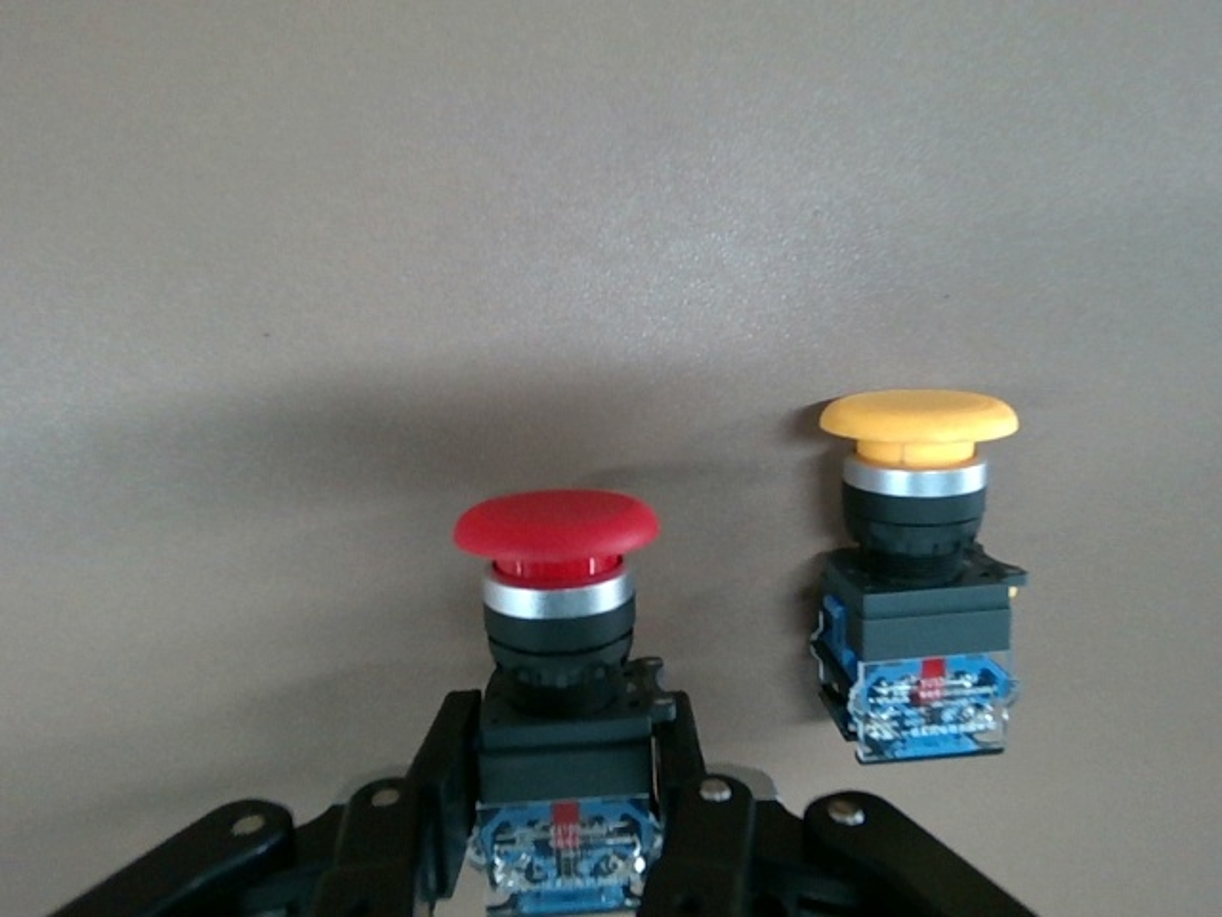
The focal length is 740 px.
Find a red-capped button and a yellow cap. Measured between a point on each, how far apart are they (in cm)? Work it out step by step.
Red-capped button: pixel (554, 539), depth ≈ 12.9 cm
Yellow cap: pixel (905, 428), depth ≈ 14.9 cm
Difference across the image ≈ 7.2 cm
Depth difference = 14.9 − 12.9 = 2.0 cm
Distance = √(difference across the image² + depth difference²) = √(7.2² + 2.0²) = 7.5 cm
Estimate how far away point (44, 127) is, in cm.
15.7
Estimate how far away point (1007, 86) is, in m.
0.164
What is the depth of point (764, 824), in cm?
11.5
